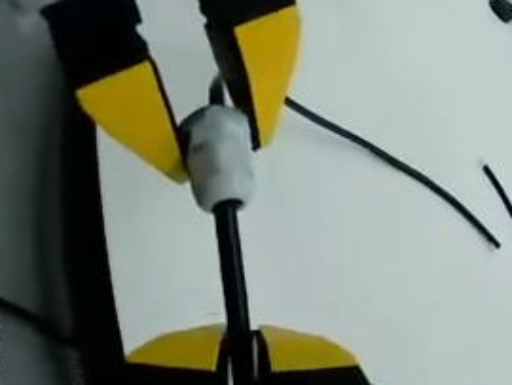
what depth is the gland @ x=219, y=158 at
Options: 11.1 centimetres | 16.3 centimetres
11.1 centimetres
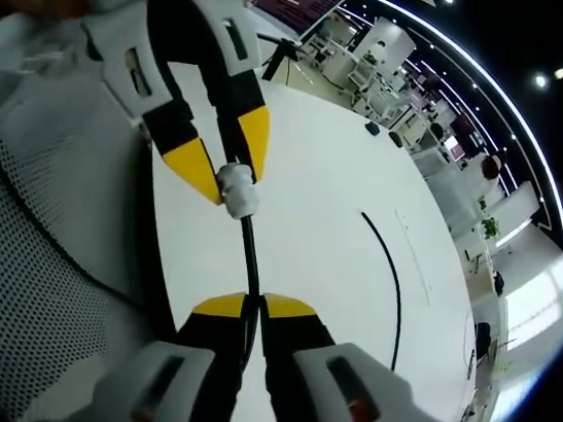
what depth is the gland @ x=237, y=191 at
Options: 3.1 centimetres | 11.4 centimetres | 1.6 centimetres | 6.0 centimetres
11.4 centimetres
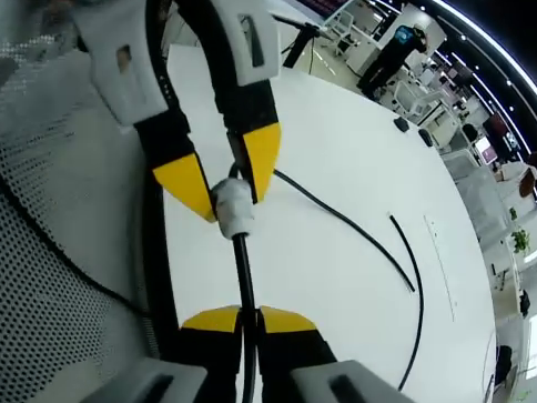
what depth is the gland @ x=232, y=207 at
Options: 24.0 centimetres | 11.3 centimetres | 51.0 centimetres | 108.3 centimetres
11.3 centimetres
